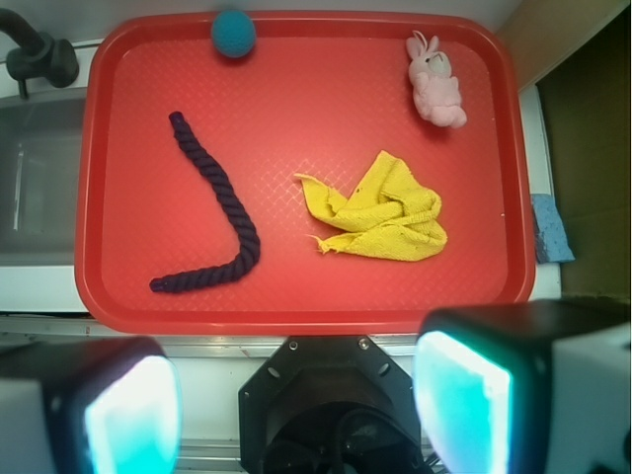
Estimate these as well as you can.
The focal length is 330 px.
Roughly how much farther back than the spot at pixel <349, 341> is the spot at pixel <340, 50>?
A. 4.6 centimeters B. 3.0 centimeters
A
Give me the range from the camera to the spot at pixel <482, 92>.
A. 21.7 centimeters B. 30.9 centimeters C. 10.7 centimeters D. 15.2 centimeters
B
The spot at pixel <79, 302> — depth?
A. 28.1 centimeters B. 53.9 centimeters
A
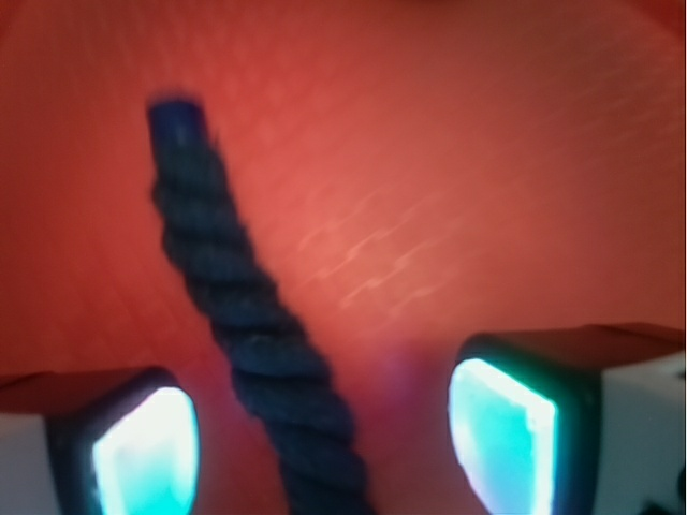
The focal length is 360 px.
Give me the range from the camera to the spot at pixel <578, 149>.
A. 16.4 centimeters B. 27.2 centimeters C. 9.9 centimeters
C
The spot at pixel <542, 32> — depth?
A. 17.6 centimeters B. 10.3 centimeters
B
